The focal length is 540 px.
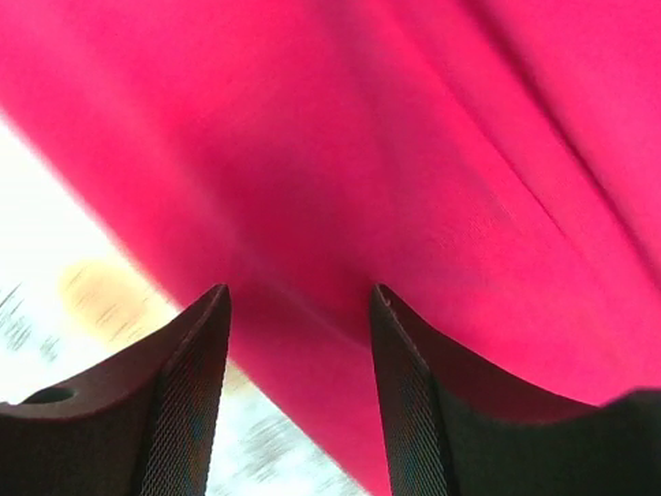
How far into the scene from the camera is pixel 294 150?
0.460 ft

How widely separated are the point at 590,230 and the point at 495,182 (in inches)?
1.15

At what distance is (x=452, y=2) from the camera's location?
12.2cm

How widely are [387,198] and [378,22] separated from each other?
45 mm

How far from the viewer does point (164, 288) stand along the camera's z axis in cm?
16.6

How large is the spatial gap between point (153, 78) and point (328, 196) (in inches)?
2.16

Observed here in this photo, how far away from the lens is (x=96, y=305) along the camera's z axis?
17.4 cm

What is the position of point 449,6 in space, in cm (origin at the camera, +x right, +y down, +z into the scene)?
(2.8, -5.6, 12.3)

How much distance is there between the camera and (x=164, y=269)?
16.2 cm

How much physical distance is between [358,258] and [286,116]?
4.4 centimetres

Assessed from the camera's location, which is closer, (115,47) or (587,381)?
(115,47)

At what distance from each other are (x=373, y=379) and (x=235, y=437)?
2.30 inches

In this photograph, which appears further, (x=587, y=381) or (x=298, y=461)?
(x=298, y=461)

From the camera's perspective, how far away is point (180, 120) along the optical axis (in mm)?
139

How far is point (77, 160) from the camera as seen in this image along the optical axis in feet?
0.49

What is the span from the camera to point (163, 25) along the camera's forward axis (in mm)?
128

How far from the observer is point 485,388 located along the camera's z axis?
8.0 cm

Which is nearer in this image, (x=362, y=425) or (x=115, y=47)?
(x=115, y=47)

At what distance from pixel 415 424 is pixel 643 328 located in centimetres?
10.1

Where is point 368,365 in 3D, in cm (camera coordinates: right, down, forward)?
(1.1, 3.6, 16.8)

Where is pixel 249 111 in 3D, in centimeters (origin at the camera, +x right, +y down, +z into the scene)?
(-2.1, -3.5, 13.6)

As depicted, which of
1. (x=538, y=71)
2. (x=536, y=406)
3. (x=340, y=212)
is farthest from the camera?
(x=340, y=212)

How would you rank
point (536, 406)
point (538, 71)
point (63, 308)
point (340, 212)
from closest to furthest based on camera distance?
point (536, 406) → point (538, 71) → point (340, 212) → point (63, 308)
